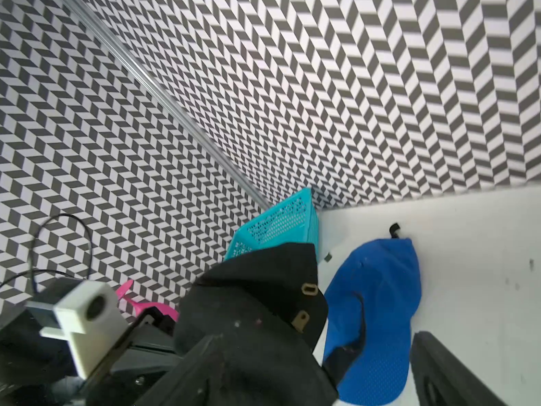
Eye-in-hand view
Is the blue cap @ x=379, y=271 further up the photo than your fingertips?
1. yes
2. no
1. yes
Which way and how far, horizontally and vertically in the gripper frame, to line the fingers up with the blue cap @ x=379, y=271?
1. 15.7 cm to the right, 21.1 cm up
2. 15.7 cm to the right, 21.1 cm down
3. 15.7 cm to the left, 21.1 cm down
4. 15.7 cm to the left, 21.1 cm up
2. 15.7 cm to the right, 21.1 cm down
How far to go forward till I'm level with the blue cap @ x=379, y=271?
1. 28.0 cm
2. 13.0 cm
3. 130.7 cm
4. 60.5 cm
1. 28.0 cm
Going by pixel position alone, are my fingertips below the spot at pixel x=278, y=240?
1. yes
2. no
1. yes
